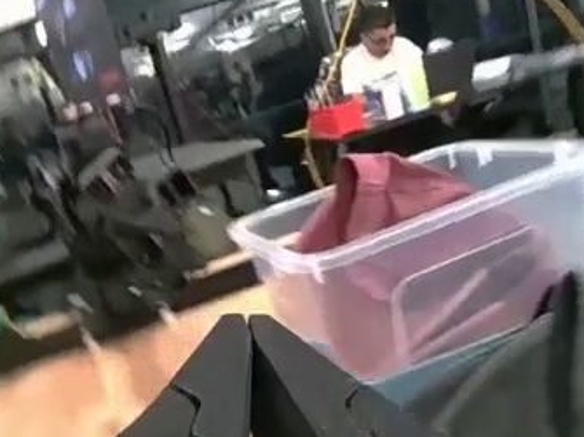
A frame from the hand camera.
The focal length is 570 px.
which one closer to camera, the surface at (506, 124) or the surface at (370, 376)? The surface at (370, 376)
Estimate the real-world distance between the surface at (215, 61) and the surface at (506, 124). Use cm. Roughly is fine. Roughly 184 cm
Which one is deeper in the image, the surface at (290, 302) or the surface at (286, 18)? The surface at (286, 18)
